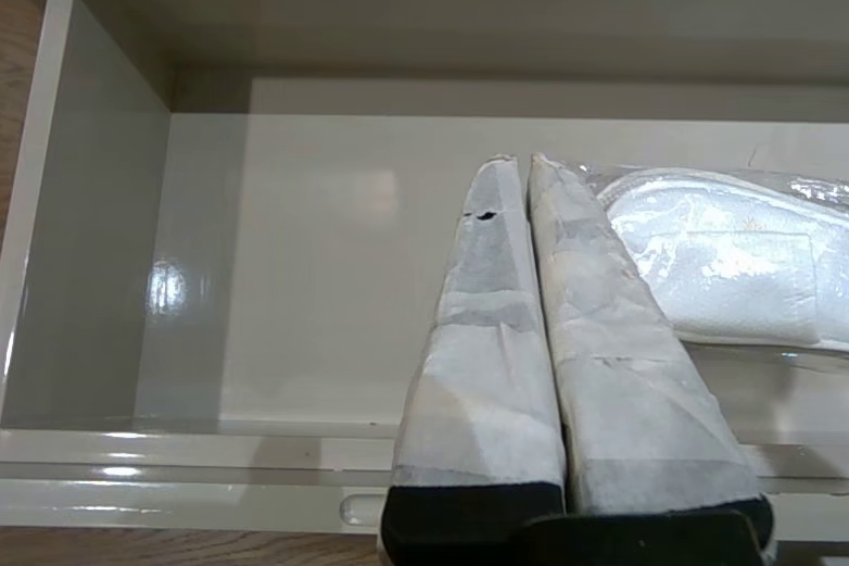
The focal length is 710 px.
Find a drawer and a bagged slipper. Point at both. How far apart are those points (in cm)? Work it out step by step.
Drawer: pixel (287, 271), depth ≈ 53.0 cm
Bagged slipper: pixel (785, 265), depth ≈ 49.2 cm
Gap in the image plane ≈ 35.7 cm
Depth gap = 53.0 − 49.2 = 3.8 cm
Distance = √(gap in the image plane² + depth gap²) = √(35.7² + 3.8²) = 35.9 cm
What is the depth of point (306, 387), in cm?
50.9
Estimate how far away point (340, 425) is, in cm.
50.0
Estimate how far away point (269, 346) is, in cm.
51.6
